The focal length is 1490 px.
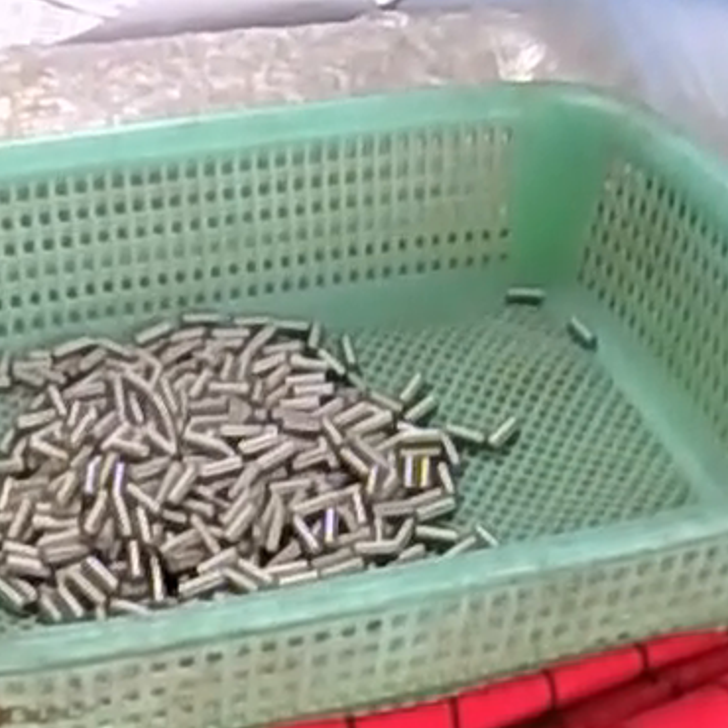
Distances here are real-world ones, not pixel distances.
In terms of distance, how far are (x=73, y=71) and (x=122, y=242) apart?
0.127 m

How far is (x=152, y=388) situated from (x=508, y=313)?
0.131 metres

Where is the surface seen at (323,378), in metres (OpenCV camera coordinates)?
(-0.013, 0.004, 0.488)

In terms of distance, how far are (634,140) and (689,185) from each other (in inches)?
1.28

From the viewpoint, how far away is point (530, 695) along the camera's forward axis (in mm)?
369

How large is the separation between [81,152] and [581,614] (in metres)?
0.223

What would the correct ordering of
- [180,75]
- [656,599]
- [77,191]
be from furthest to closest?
[180,75] → [77,191] → [656,599]

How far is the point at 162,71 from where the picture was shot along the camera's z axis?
1.940 ft

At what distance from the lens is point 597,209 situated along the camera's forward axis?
511mm

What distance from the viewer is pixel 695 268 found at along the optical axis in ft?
1.550

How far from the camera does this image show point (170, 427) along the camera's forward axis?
1.481ft

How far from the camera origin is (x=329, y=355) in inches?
19.56

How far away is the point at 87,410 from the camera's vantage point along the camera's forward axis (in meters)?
0.458

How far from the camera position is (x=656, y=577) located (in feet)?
1.210

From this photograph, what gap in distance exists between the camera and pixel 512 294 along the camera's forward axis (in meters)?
0.530

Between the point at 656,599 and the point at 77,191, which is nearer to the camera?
the point at 656,599

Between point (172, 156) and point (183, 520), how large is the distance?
128 millimetres

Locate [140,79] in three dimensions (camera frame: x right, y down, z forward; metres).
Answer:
(-0.090, -0.114, 0.587)

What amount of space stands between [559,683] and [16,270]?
22.3cm

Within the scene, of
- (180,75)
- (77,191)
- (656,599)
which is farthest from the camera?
(180,75)

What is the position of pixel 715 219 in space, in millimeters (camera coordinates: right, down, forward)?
(109, -45, 462)
